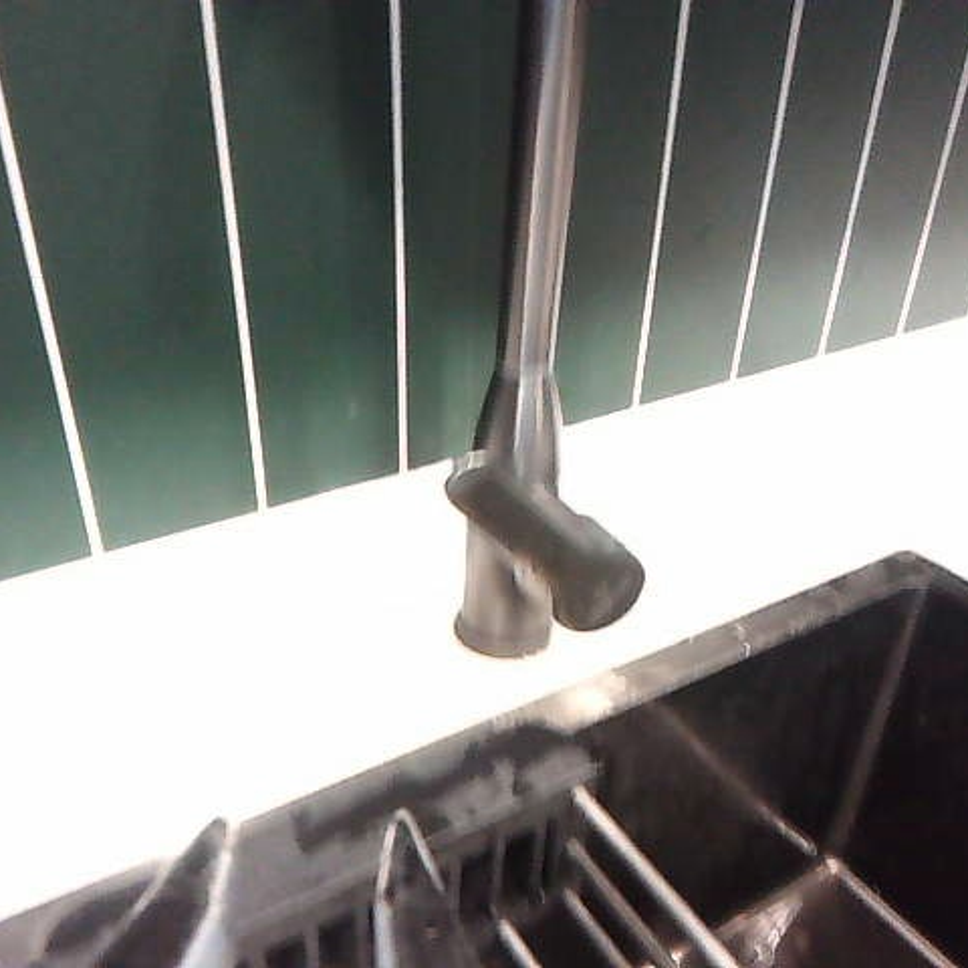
[request] How much reach is still needed along the approach axis to get level with the faucet? Answer in a sentence.
[reply] For the fingertips to be even with the faucet, the arm must advance 21.6cm.
[request] Find the left/right offset of the faucet relative to the tips of the gripper. Answer in a sentence.
[reply] Measured sideways from the fingers, the position of the faucet is 5.9cm to the right.
